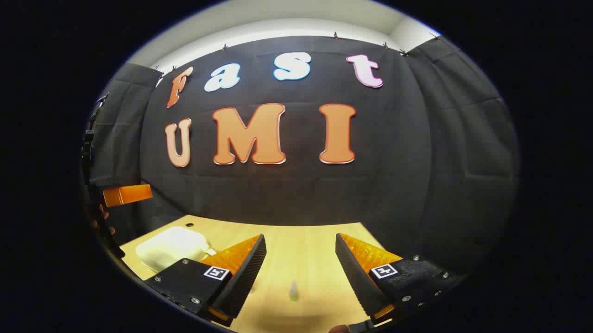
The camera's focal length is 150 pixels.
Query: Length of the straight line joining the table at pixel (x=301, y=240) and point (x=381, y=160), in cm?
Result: Around 58.1 centimeters, point to point.
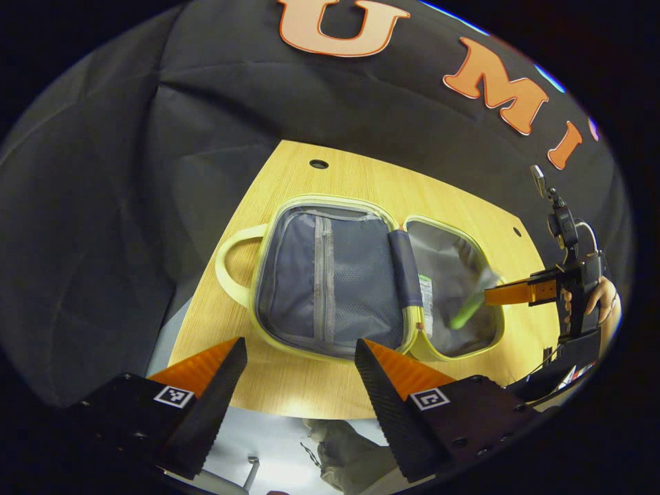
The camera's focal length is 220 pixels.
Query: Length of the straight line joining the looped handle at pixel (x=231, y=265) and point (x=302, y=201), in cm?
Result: Around 16.2 centimeters, point to point.
